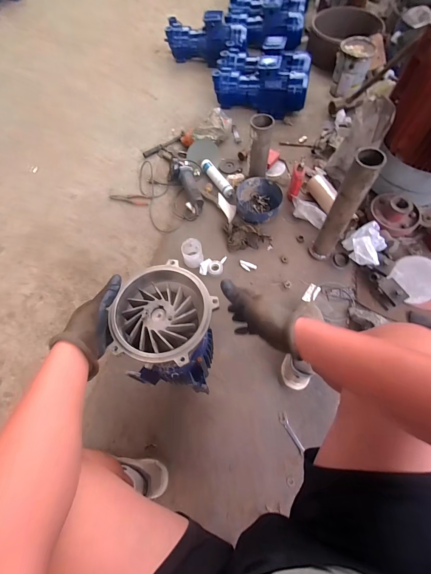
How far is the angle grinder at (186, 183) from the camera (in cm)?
125.5
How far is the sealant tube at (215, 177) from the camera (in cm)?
130.0
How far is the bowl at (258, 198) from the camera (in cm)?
119.1
